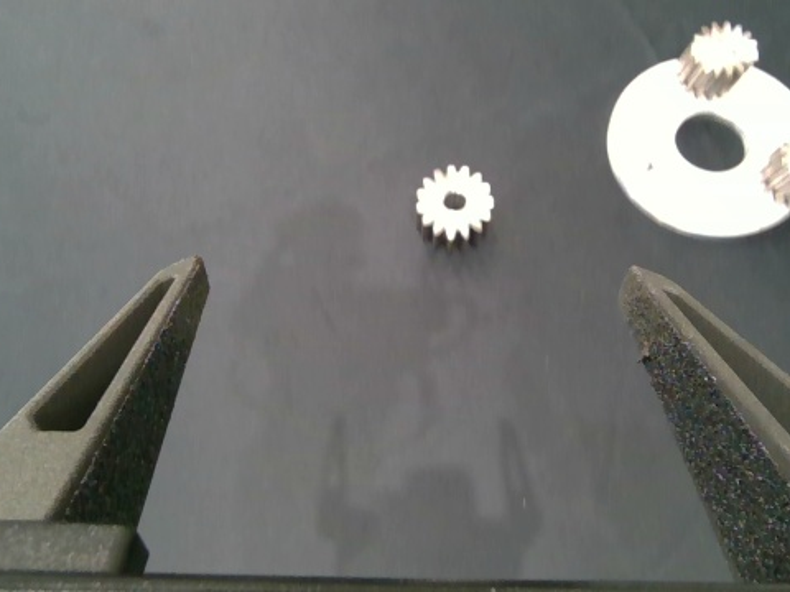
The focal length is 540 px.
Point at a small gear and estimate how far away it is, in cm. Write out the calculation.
Pixel: (456, 203)
Opposite edges: (418, 215), (489, 195)
Apparent size = sqrt((489 - 418)^2 + (215 - 195)^2) = 74 px
True size ≈ 4.9 cm
Distance = focal length * true size / apparent size = 540 * 4.9 / 74 = 35.8 cm
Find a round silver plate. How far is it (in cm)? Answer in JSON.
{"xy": [720, 204], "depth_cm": 36.2}
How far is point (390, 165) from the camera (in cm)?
39.3
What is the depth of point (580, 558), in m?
0.310
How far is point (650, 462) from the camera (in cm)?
32.2
